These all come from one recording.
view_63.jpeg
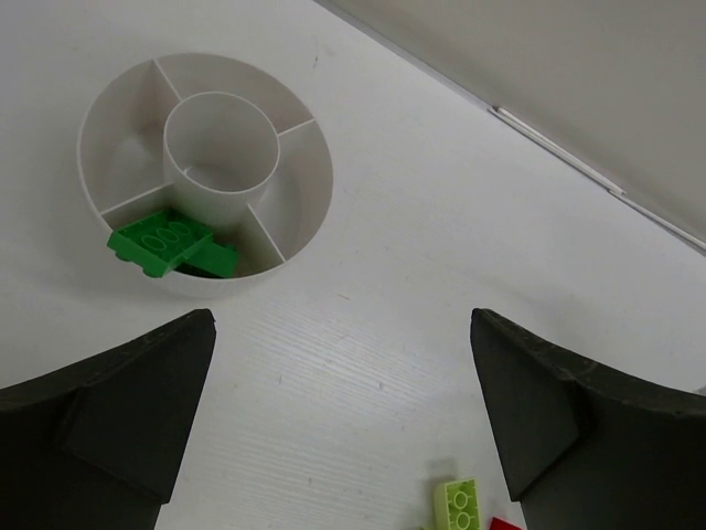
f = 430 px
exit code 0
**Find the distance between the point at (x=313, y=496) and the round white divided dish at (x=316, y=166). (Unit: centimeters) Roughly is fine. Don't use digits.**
Twenty-five centimetres

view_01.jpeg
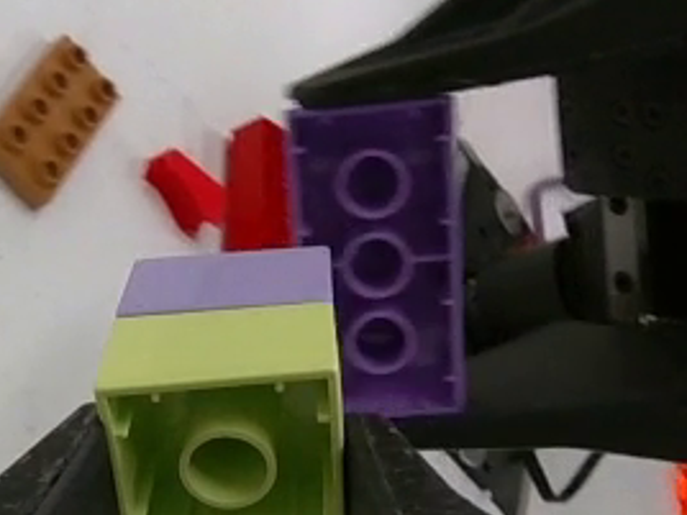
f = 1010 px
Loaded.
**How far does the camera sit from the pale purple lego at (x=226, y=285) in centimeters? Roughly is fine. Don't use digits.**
Fifteen centimetres

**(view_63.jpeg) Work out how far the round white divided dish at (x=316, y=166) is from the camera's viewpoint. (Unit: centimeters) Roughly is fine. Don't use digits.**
Thirty-one centimetres

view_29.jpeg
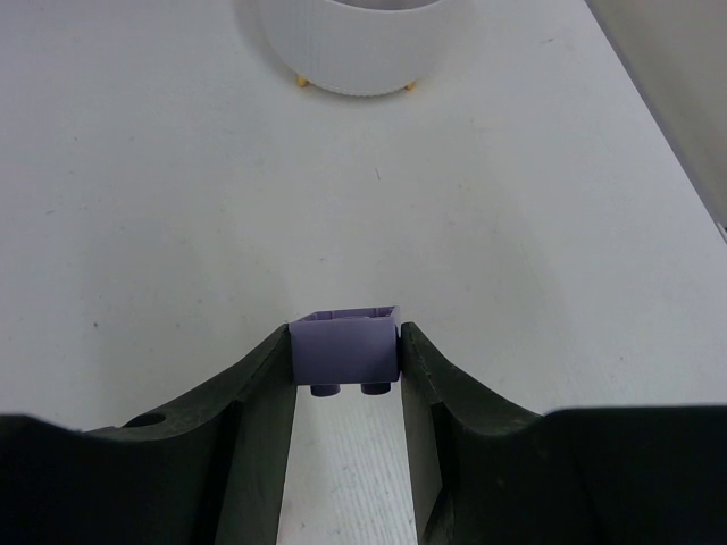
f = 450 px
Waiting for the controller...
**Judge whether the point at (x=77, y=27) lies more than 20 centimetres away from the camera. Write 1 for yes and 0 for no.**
1

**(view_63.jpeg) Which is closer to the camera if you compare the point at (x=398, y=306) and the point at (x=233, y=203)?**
The point at (x=233, y=203)

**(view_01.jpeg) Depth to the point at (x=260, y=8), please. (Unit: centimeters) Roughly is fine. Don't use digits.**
Forty-nine centimetres

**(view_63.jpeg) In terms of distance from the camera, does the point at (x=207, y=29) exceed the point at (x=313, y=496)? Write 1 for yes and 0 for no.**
1

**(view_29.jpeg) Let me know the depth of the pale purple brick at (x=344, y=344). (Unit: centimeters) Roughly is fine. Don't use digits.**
Thirteen centimetres

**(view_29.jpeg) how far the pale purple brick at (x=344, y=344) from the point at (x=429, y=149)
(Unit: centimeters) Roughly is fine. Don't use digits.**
Twenty-six centimetres

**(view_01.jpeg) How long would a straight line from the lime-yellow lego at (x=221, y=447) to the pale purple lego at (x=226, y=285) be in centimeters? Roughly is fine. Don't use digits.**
Three centimetres

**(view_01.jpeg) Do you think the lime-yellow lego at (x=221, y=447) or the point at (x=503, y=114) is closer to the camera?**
The lime-yellow lego at (x=221, y=447)

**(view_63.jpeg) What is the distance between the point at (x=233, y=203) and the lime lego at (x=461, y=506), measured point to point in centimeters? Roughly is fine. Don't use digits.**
Thirty centimetres

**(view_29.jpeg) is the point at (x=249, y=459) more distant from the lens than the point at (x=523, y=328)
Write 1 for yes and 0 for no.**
0

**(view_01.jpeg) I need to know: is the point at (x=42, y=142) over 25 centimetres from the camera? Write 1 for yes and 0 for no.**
1

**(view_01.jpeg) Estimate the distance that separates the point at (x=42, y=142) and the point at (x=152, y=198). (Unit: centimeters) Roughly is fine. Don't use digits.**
Six centimetres

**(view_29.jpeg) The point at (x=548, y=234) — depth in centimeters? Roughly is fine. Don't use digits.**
Thirty-five centimetres

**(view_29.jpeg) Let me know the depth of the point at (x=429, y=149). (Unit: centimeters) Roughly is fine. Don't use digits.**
Thirty-six centimetres

